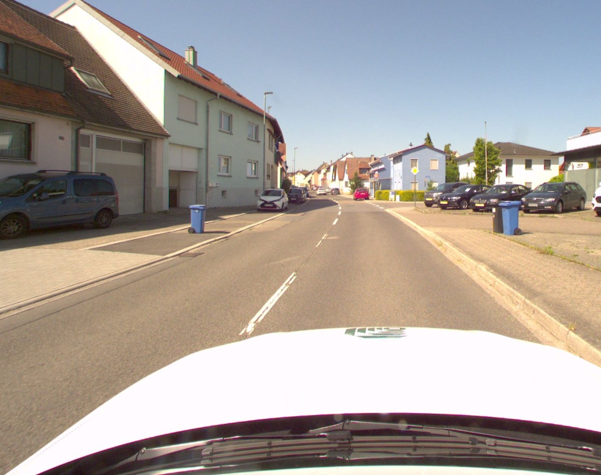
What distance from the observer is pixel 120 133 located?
17.5m

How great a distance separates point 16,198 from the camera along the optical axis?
11445mm

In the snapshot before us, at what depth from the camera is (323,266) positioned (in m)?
7.41

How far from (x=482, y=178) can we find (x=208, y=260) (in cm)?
2691

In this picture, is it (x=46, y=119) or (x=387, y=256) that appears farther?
(x=46, y=119)

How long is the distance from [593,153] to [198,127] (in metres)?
24.0

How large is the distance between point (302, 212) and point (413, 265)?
17653mm

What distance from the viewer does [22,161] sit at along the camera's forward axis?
13982mm

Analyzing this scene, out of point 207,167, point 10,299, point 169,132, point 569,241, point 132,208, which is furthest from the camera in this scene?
point 207,167

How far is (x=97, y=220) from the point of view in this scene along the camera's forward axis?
45.3ft

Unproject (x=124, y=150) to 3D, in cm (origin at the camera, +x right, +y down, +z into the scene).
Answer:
(-770, -396, 1830)

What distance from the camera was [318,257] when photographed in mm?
8535

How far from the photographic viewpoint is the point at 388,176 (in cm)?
5358

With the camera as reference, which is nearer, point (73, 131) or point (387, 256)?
point (387, 256)

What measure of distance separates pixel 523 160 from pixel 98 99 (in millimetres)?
44097

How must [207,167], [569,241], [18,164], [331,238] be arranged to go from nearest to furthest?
[569,241] < [331,238] < [18,164] < [207,167]

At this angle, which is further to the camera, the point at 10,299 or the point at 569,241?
the point at 569,241

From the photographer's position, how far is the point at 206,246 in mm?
11044

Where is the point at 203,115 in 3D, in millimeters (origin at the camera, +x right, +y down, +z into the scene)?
(-5603, -7266, 23065)

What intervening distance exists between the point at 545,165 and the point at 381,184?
22353 millimetres

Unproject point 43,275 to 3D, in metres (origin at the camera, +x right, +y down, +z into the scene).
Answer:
(-4.34, 0.58, 7.62)

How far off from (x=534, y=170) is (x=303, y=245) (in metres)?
43.9

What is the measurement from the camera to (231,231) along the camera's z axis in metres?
14.4
